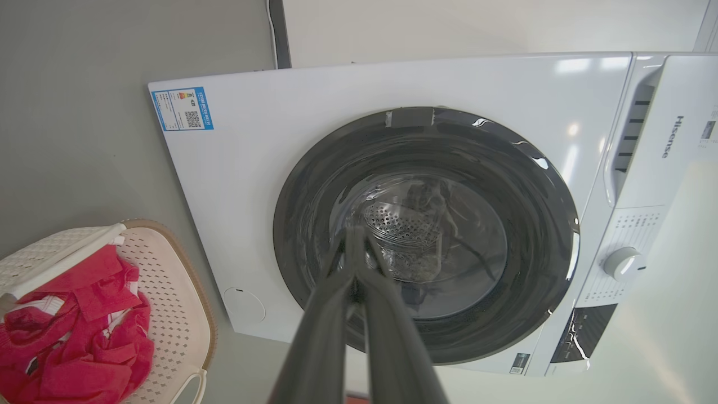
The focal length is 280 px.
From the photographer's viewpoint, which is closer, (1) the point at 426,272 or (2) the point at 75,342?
(2) the point at 75,342

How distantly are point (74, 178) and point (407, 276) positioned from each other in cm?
55.2

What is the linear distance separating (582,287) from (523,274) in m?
0.118

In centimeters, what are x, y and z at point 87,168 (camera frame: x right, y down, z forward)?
(-40.0, -5.0, 38.9)

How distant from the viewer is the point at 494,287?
46.0 centimetres

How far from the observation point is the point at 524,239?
0.407m

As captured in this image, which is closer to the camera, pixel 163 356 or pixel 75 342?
pixel 75 342

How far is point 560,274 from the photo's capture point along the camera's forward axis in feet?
1.314

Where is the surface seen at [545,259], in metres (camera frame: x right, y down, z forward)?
(0.283, 0.087, 0.406)

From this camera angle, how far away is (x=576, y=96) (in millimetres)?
349

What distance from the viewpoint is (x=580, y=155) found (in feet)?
1.230

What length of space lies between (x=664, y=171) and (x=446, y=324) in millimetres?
404

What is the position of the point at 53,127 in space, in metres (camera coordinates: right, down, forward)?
(-0.408, -0.100, 0.347)

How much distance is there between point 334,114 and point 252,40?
0.545m

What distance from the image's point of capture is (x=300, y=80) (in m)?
0.409

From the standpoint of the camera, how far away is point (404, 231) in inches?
19.64

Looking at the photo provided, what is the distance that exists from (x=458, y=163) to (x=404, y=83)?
13.4 centimetres

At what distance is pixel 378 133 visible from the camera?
1.289 ft

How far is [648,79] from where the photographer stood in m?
0.315

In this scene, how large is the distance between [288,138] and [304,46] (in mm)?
420
